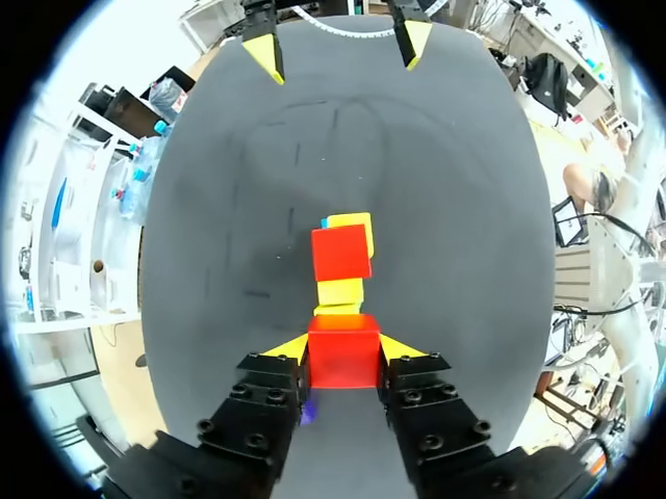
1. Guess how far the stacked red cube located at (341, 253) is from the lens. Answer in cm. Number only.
12.1
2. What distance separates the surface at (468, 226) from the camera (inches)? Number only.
9.1
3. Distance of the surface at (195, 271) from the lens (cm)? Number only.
25.4
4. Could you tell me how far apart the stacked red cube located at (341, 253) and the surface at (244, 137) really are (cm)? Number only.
26.8
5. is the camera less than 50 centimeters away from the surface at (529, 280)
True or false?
true
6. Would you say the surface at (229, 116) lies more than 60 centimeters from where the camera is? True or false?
false
